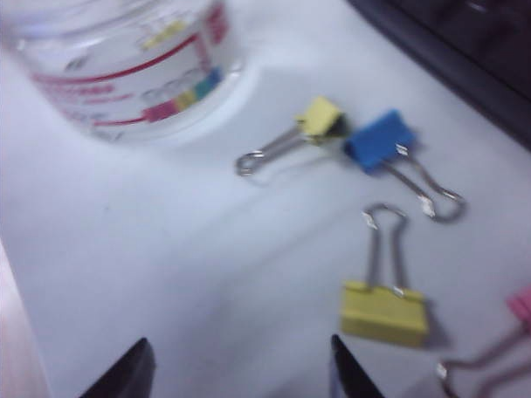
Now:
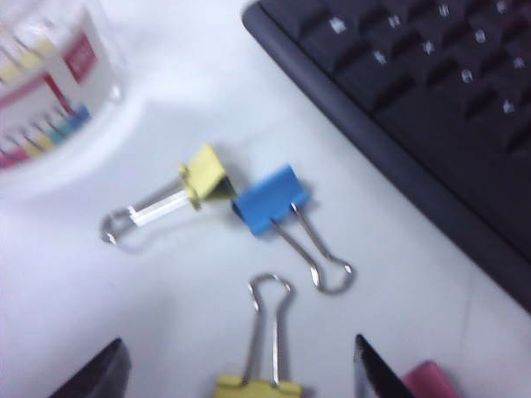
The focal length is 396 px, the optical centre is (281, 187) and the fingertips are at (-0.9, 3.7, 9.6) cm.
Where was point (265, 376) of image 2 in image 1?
[388, 286]
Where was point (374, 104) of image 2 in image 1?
[473, 48]
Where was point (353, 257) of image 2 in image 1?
[462, 191]
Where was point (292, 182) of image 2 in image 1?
[397, 125]
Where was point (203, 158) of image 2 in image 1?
[317, 104]
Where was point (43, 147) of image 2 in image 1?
[188, 102]
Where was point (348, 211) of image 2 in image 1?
[453, 152]
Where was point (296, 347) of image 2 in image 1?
[414, 264]
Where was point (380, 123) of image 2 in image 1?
[481, 65]
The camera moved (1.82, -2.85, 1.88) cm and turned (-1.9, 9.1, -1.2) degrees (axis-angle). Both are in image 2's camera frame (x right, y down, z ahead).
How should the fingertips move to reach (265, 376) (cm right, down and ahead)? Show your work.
In image 1: (388, 286)
Lens distortion: small
Without the rotation = (388, 286) rotated by (1.9, -9.1, 1.2) degrees = (320, 271)
Parallax in y = 271 - 376 = -105 px
Pixels from centre = 271 - 187 = 84 px
Depth = (focal length * move down - pixels from centre * move ahead) / parallax = (396 * (-2.85) - 84 * 1.88) / (-105) = (-1128.6 - 157.92) / (-105) = -1286.52 / (-105) = 12.3 cm
Right of the camera = (x - centre x) * depth / focal length = (265 - 281) * 12.3 / 396 = -0.5 cm
Down from the camera = (y - centre y) * depth / focal length = (376 - 187) * 12.3 / 396 = 5.9 cm
From the fingertips = (right, down, depth) - fingertips = (-0.5, 5.9, 12.3) - (-0.9, 3.7, 9.6) = (0.4, 2.2, 2.7) cm
Would closing now pinch that exact spot? no
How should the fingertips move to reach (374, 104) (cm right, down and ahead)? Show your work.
In image 1: (473, 48)
Lens distortion: small
Without the rotation = (473, 48) rotated by (1.9, -9.1, 1.2) degrees = (405, 45)
Parallax in y = 45 - 104 = -59 px
Pixels from centre = 45 - 187 = -142 px
Depth = (focal length * move down - pixels from centre * move ahead) / parallax = (396 * (-2.85) - (-142) * 1.88) / (-59) = (-1128.6 - (-266.96)) / (-59) = -861.64 / (-59) = 14.6 cm
Right of the camera = (x - centre x) * depth / focal length = (374 - 281) * 14.6 / 396 = 3.4 cm
Down from the camera = (y - centre y) * depth / focal length = (104 - 187) * 14.6 / 396 = -3.1 cm
From the fingertips = (right, down, depth) - fingertips = (3.4, -3.1, 14.6) - (-0.9, 3.7, 9.6) = (4.3, -6.8, 5.0) cm
Would closing now pinch that exact spot? no
